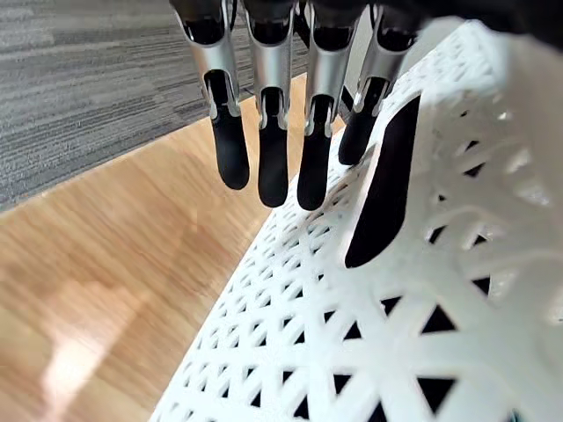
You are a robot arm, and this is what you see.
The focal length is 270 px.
the surface at 124,349 distance from lens (cm): 14
the surface at 102,129 vs the surface at 444,179 nearer camera: surface at 444,179
depth at the surface at 514,100 (cm): 7
the surface at 549,106 camera depth (cm): 7
